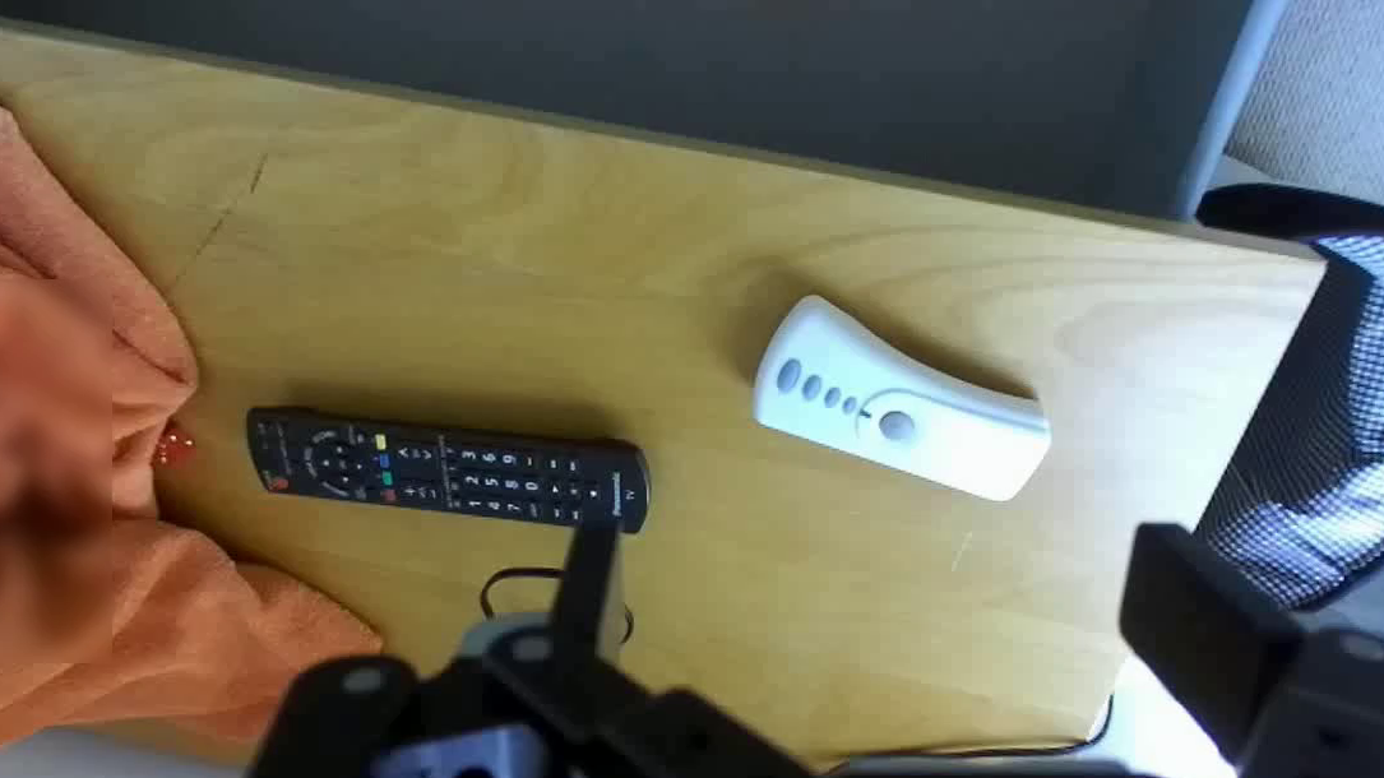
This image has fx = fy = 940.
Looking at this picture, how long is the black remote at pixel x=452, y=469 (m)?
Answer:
0.213m
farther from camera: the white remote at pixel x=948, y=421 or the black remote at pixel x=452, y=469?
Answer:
The black remote
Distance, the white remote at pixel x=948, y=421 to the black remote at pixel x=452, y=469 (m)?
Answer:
0.243m
